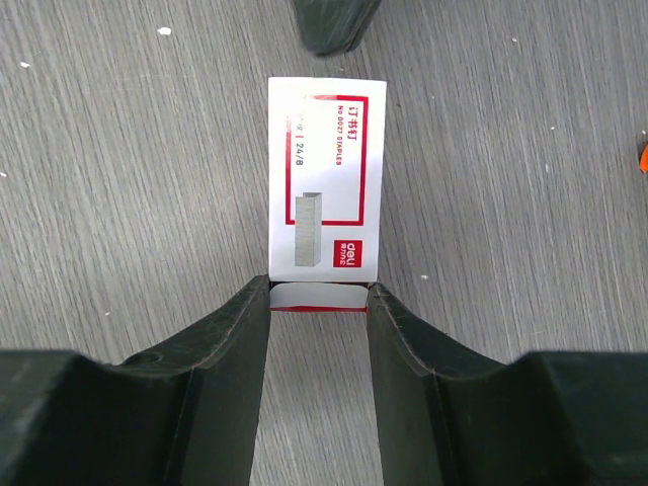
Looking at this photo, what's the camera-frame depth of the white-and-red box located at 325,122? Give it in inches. 5.0
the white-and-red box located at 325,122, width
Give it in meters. 0.036
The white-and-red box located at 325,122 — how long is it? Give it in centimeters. 7.7
